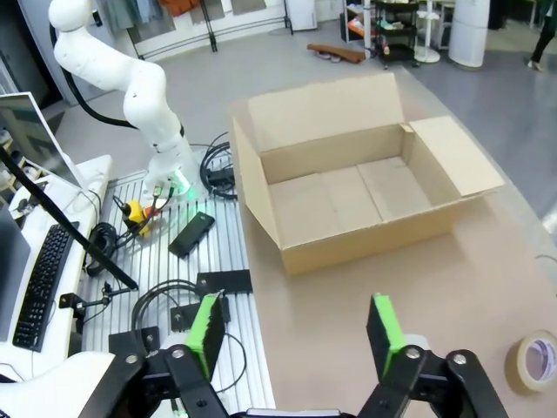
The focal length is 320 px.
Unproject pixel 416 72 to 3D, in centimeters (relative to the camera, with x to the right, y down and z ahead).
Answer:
(133.1, -140.8, 265.2)

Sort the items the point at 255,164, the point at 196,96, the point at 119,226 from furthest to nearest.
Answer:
the point at 196,96 → the point at 119,226 → the point at 255,164

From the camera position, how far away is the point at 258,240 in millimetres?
657

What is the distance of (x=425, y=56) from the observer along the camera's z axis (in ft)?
8.880

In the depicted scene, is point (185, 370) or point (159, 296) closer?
point (185, 370)

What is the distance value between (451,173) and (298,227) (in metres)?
0.336

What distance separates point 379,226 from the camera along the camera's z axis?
0.523 meters

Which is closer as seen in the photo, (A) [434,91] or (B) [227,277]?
(B) [227,277]

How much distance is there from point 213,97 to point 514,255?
9.138 ft

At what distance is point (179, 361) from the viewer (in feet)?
0.324

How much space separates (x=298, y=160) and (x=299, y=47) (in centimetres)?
312.7

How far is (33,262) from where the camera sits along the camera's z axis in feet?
2.665

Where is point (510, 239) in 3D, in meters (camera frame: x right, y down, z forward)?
(0.504, 0.047, 0.559)

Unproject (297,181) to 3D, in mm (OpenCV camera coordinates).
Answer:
(42, -85, 743)

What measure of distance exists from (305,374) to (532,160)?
239.0cm

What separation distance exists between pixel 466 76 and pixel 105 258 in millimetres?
3358

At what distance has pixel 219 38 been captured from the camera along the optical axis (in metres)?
3.730

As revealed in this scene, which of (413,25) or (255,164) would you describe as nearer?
(255,164)

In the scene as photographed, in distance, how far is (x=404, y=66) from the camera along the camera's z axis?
9.051ft

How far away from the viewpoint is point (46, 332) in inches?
25.63

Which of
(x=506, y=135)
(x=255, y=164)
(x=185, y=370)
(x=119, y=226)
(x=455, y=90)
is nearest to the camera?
(x=185, y=370)

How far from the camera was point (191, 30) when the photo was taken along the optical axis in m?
3.543

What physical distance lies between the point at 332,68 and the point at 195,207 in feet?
8.159
